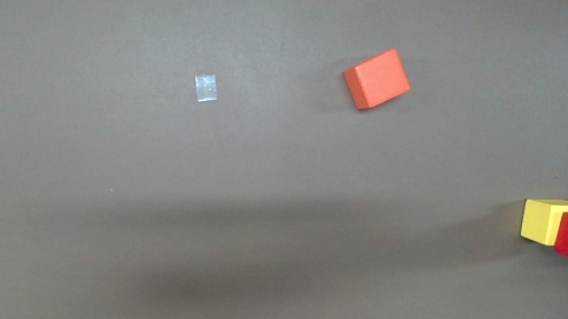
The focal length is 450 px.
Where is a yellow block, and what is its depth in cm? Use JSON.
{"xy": [542, 218], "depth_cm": 53.7}
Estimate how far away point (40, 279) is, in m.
0.584
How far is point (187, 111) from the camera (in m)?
0.543
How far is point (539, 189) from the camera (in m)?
0.562
